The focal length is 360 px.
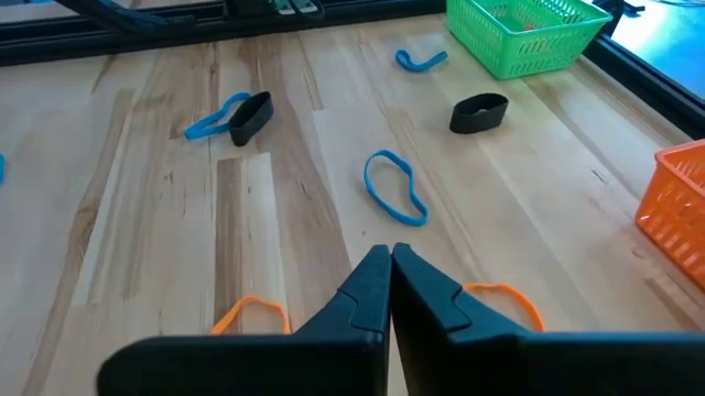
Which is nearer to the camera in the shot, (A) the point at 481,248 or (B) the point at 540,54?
(A) the point at 481,248

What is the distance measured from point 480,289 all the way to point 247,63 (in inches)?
13.49

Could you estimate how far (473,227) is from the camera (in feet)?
0.833

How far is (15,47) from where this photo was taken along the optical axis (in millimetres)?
400

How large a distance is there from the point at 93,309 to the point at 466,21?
42.4cm

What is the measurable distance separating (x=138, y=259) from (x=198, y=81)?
0.218 m

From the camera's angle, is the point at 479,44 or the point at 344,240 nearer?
the point at 344,240

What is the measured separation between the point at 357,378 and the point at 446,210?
0.781 ft

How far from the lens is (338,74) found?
385mm

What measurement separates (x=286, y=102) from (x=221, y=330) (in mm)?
226

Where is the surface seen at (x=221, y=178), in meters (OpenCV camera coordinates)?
(-0.111, -0.016, 0.288)

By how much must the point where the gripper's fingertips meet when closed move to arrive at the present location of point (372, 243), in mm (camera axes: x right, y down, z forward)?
(-1, 12, 137)

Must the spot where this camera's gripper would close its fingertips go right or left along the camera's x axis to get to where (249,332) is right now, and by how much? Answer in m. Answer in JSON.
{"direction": "left", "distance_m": 0.075}

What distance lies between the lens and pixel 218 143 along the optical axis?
315mm

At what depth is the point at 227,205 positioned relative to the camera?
270mm

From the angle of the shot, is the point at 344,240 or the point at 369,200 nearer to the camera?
the point at 344,240

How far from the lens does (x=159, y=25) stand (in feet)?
1.367

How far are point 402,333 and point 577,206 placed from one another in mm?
237

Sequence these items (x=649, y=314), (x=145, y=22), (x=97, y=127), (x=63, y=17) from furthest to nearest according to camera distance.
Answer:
(x=63, y=17), (x=145, y=22), (x=97, y=127), (x=649, y=314)

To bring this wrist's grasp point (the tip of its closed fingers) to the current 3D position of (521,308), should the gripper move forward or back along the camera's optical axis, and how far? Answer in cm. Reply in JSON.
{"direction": "forward", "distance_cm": 10.6}

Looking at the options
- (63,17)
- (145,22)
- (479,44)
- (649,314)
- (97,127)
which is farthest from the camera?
(63,17)

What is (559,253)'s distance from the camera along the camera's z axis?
0.784 ft

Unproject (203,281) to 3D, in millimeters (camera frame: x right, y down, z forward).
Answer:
(-100, 53, 229)

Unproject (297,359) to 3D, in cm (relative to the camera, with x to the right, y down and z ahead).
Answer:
(-0.6, 1.5, 3.4)

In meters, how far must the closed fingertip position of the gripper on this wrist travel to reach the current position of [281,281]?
0.139

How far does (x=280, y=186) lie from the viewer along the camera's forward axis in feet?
0.923

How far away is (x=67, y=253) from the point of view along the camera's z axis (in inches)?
9.59
